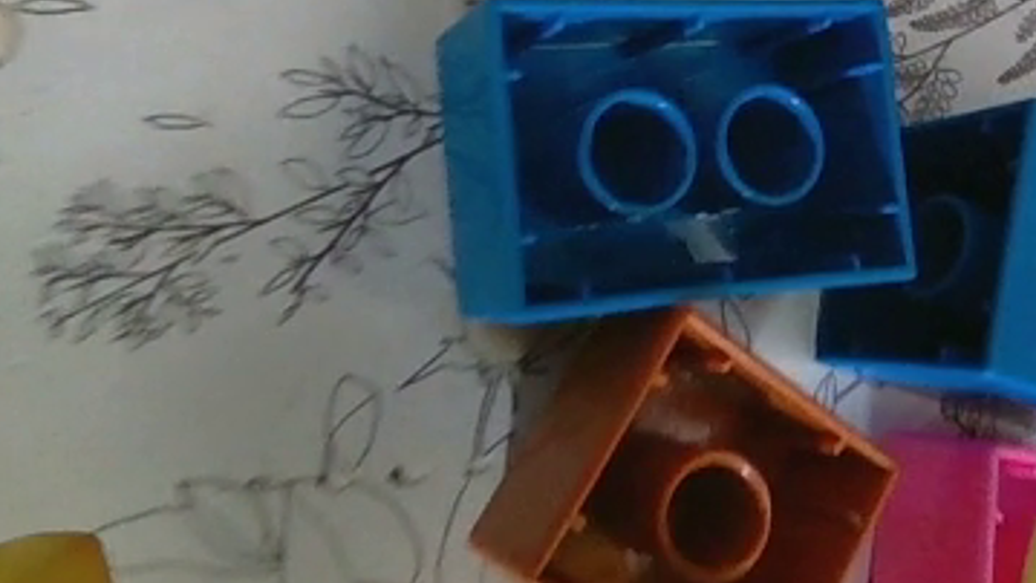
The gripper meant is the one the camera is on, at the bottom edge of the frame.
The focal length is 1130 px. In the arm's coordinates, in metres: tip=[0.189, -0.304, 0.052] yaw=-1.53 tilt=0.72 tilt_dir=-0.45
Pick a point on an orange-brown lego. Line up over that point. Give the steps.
Orange-brown lego: at (647, 535)
Where the gripper would land: (495, 547)
Gap right in the image: about 0.015 m
Gap up in the image: about 0.000 m
Image right, in the arm's axes = (cos(yaw), sin(yaw)) = (cos(-1.53), sin(-1.53)) = (0.041, -0.999)
Image up, in the arm's axes = (-sin(yaw), cos(yaw)) = (0.999, 0.041)
Move = gap right * image right + gap up * image up = 0.015 * (0.041, -0.999) + 0.000 * (0.999, 0.041) = (0.001, -0.015) m
Goal = tip + move = (0.189, -0.304) + (0.001, -0.015) = (0.190, -0.319) m
Distance to move = sqrt(0.001^2 + (-0.015)^2) = 0.015 m
Already lined up (within 0.02 m)? 0.015 < 0.02, so yes
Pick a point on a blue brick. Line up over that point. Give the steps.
Blue brick: at (647, 151)
Where the gripper would land: (495, 547)
Gap right in the image: about 0.017 m
Gap up in the image: about 0.040 m
Image right, in the arm's axes = (cos(yaw), sin(yaw)) = (cos(-1.53), sin(-1.53)) = (0.041, -0.999)
Image up, in the arm's axes = (-sin(yaw), cos(yaw)) = (0.999, 0.041)
Move = gap right * image right + gap up * image up = 0.017 * (0.041, -0.999) + 0.040 * (0.999, 0.041) = (0.041, -0.015) m
Goal = tip + move = (0.189, -0.304) + (0.041, -0.015) = (0.230, -0.319) m
Distance to move = sqrt(0.041^2 + (-0.015)^2) = 0.044 m
Already lined up (within 0.02 m)? 0.044 >= 0.02, so no
